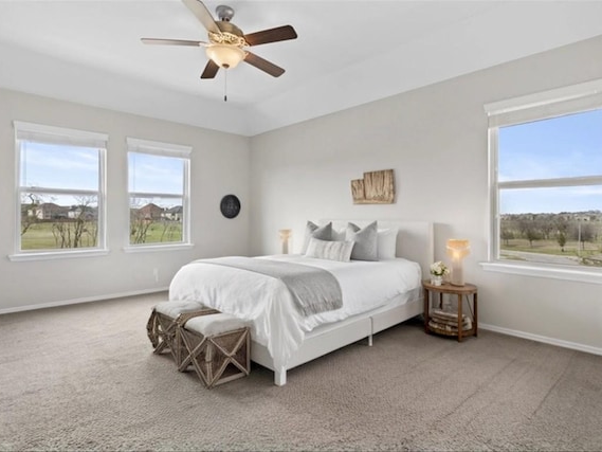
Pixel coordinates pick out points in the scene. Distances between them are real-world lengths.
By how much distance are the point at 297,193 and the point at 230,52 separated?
10.2 feet

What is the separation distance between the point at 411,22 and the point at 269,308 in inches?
126

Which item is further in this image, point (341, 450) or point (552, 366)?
point (552, 366)

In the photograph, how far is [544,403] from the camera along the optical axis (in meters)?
2.25

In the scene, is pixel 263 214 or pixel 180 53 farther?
pixel 263 214

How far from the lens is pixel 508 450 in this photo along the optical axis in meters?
1.81

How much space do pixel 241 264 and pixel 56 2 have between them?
3021mm

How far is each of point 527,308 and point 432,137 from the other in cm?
219

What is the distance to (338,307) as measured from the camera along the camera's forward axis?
2.93m

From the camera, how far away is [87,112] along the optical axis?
490 cm

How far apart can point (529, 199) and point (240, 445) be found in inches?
138

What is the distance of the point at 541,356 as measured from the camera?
9.90ft

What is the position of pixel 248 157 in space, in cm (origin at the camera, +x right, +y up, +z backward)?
(-107, 139, -689)

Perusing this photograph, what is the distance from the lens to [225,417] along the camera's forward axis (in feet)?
6.98

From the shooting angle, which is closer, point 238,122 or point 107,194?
point 107,194

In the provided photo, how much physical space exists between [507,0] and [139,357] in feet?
15.3

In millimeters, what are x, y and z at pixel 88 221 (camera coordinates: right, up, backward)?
(-3121, 62, -5029)

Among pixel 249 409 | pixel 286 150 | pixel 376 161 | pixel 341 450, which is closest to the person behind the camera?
pixel 341 450

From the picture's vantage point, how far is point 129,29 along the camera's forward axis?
3653mm

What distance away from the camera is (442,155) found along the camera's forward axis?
409 centimetres

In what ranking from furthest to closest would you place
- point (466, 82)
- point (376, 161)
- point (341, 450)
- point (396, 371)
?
point (376, 161), point (466, 82), point (396, 371), point (341, 450)

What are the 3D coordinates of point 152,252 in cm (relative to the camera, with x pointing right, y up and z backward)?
(-243, -43, -561)

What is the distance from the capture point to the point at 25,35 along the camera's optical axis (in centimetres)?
382
